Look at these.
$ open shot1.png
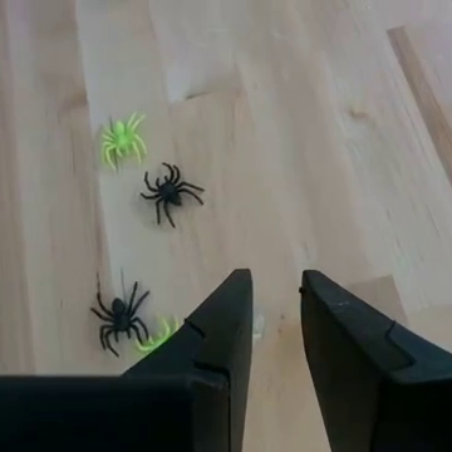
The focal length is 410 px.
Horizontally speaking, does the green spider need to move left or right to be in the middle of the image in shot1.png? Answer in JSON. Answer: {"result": "right"}
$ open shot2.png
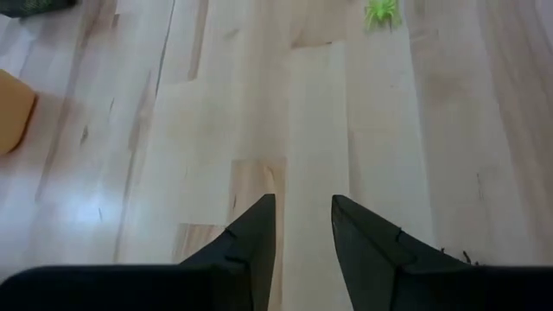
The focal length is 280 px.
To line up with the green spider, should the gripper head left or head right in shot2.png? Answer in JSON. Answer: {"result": "right"}
